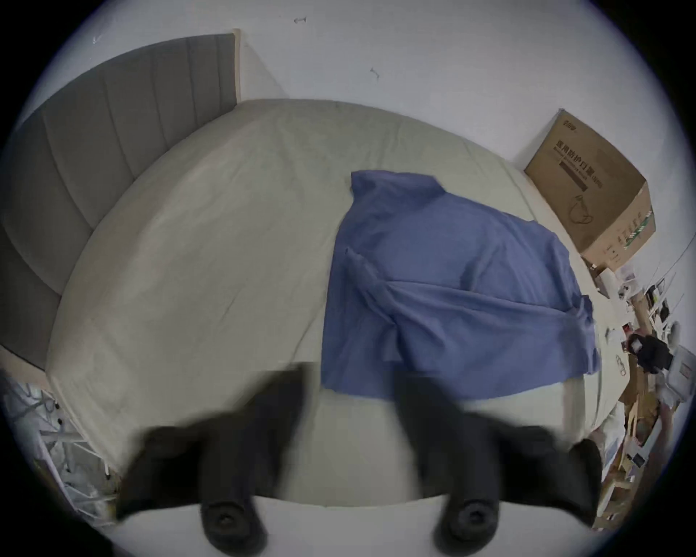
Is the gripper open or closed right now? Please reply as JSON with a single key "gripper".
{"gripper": "open"}
which one is more distant the point at (x=492, y=157) or the point at (x=509, y=282)
the point at (x=492, y=157)
I'm trying to tell which is farther from the camera, the point at (x=317, y=148) or the point at (x=499, y=305).
the point at (x=317, y=148)
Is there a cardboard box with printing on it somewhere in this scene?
Yes, a brown cardboard box with dark printed characters is on the right side.
depth from camera for the spot at (x=451, y=281)
about 0.249 m
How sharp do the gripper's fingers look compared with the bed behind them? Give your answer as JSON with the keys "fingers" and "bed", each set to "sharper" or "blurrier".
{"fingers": "blurrier", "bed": "sharper"}
